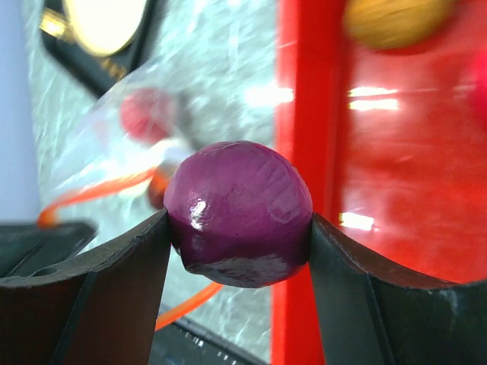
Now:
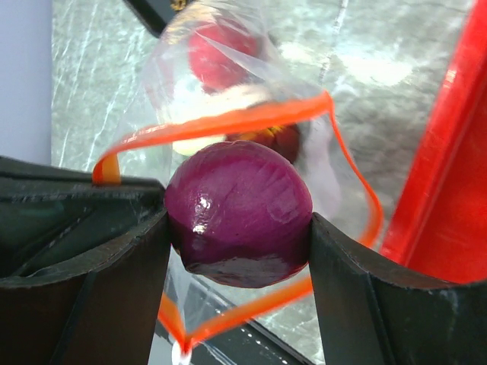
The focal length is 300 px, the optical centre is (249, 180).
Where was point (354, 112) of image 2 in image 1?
[258, 137]
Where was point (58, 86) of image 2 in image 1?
[42, 163]
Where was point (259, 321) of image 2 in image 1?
[230, 340]
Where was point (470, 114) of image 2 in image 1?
[333, 121]
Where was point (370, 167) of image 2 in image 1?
hidden
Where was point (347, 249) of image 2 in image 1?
on the gripper
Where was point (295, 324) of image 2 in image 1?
[259, 335]
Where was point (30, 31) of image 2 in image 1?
[15, 122]
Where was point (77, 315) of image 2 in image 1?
on the gripper
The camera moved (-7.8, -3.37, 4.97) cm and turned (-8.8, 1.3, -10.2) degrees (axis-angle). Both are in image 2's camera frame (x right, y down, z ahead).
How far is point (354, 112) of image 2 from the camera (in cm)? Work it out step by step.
Same point in image 1: (258, 137)
Lens distortion: small
With the camera's turn undone = (258, 137) rotated by (8.8, -1.3, 10.2) degrees = (263, 91)
Disparity in x = 263 - 354 = -91 px
Pixels from centre = 263 - 249 = 14 px
Depth = (focal length · move right - pixels from centre · move ahead) / disparity = (300 · (-7.8) - 14 · 4.97) / (-91) = (-2340 - 69.58) / (-91) = -2409.58 / (-91) = 26.5 cm
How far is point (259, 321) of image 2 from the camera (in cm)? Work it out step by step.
Same point in image 1: (230, 340)
Lens distortion: small
With the camera's turn undone = (230, 340) rotated by (8.8, -1.3, 10.2) degrees = (202, 279)
Disparity in x = 202 - 259 = -57 px
Pixels from centre = 202 - 249 = -47 px
Depth = (focal length · move right - pixels from centre · move ahead) / disparity = (300 · (-7.8) - (-47) · 4.97) / (-57) = (-2340 - (-233.59)) / (-57) = -2106.41 / (-57) = 37.0 cm
